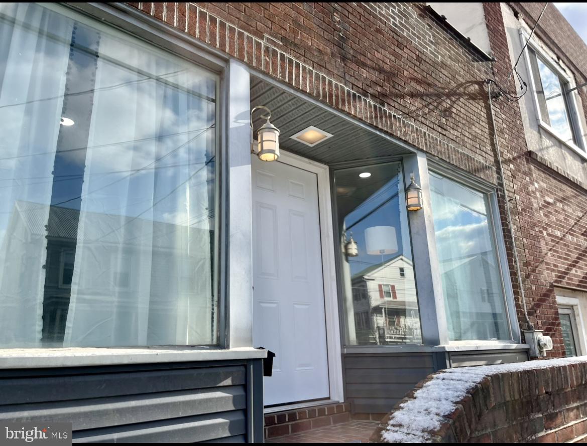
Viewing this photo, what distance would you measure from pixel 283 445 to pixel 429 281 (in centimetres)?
339

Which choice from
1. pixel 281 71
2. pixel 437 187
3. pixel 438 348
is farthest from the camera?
pixel 437 187

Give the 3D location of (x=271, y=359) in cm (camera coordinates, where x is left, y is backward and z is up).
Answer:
(13, -285, -85)

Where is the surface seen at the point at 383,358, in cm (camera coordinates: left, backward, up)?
(-84, -428, -126)

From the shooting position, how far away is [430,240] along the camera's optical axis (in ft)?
14.7

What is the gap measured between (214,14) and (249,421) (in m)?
2.64

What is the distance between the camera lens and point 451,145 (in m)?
5.14

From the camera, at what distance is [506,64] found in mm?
6828

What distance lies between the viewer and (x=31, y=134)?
2326 millimetres

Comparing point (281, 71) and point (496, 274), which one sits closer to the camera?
point (281, 71)

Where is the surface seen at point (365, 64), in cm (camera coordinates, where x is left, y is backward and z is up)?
(-67, -430, 148)

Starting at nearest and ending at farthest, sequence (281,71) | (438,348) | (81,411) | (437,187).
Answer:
(81,411), (281,71), (438,348), (437,187)

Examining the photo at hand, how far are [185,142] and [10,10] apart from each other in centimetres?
113

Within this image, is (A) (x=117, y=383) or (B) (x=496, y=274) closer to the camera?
(A) (x=117, y=383)

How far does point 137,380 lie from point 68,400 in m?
0.32

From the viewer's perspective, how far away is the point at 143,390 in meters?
2.28

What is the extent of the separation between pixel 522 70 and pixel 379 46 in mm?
3956

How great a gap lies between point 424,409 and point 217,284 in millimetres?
1486

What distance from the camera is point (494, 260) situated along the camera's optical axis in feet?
17.8

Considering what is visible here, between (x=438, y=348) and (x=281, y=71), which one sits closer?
(x=281, y=71)

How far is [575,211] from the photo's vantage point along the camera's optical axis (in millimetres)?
7539

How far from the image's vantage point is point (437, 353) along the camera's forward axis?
4090mm

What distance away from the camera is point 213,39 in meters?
3.07
